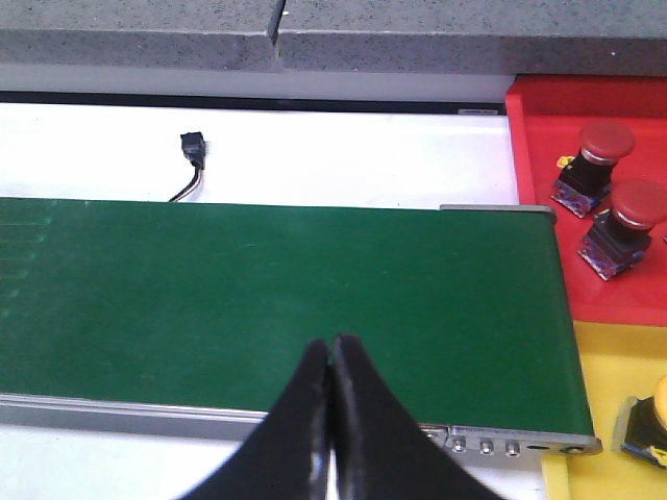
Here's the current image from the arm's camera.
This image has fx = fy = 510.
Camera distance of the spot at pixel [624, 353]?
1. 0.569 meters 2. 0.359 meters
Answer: 2. 0.359 meters
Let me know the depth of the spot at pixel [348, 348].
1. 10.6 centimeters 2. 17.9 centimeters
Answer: 1. 10.6 centimeters
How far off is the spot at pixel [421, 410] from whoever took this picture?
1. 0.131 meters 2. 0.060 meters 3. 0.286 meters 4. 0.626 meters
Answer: 3. 0.286 meters
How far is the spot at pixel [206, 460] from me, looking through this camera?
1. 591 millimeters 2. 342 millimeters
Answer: 2. 342 millimeters
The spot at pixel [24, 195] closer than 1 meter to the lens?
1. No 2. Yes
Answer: 2. Yes
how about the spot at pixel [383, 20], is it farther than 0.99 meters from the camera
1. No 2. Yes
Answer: 1. No
